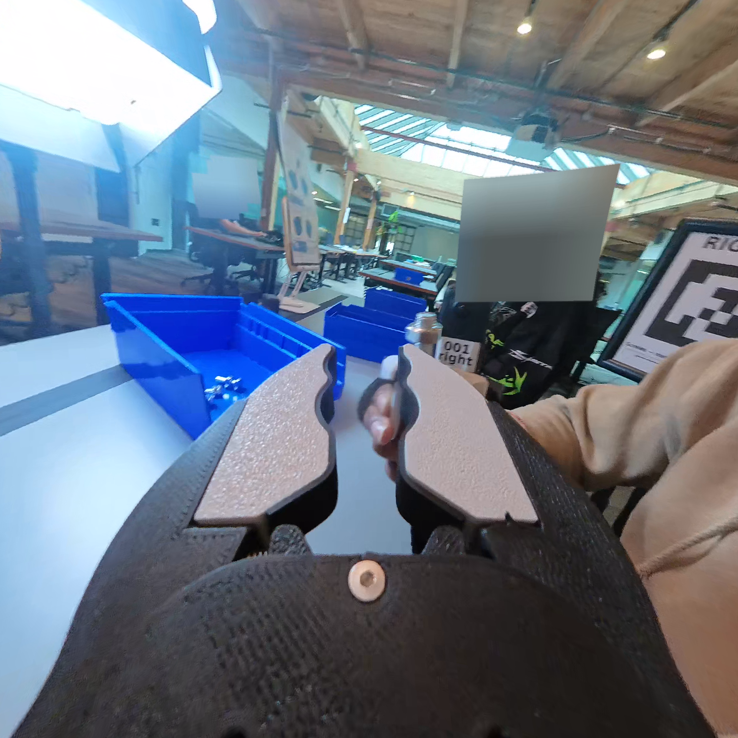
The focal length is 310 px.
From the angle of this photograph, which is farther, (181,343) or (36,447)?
(181,343)

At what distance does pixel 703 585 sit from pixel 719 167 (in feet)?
20.64

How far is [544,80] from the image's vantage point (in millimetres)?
3815

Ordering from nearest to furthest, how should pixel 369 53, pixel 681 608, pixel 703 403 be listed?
pixel 681 608
pixel 703 403
pixel 369 53

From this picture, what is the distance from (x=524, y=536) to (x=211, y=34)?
6452 mm

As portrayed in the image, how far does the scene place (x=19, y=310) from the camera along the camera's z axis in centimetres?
200.7

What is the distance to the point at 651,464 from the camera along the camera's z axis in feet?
1.10

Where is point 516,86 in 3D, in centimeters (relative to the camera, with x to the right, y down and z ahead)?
(173.3, -332.4, 364.0)

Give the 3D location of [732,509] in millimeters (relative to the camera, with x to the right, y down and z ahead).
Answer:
(265, 103, 226)

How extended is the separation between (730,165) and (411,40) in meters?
4.31

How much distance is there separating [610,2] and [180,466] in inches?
171.94

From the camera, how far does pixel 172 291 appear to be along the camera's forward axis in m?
3.50

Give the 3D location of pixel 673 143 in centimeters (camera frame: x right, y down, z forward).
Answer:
(386.3, -286.2, 393.1)

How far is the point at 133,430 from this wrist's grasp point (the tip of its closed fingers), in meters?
0.34

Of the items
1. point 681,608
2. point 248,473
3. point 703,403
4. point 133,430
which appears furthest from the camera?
point 133,430

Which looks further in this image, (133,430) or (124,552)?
(133,430)

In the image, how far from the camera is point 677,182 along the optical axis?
4982 mm

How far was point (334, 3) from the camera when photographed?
343.6 cm

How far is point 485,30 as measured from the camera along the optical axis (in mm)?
3359

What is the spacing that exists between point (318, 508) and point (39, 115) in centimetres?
68.5

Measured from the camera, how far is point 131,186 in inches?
172.71

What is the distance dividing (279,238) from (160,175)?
2.89 m

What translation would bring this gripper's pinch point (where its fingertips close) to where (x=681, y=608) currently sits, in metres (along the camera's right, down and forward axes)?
(0.217, 0.175, 0.070)

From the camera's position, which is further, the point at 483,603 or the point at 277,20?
the point at 277,20

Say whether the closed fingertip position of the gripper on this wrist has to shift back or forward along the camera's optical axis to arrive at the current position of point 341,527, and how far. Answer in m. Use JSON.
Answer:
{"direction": "forward", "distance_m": 0.151}

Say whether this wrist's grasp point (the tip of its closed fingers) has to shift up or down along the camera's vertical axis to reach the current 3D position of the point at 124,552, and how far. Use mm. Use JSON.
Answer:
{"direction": "down", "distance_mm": 42}

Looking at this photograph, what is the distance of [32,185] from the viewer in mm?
481
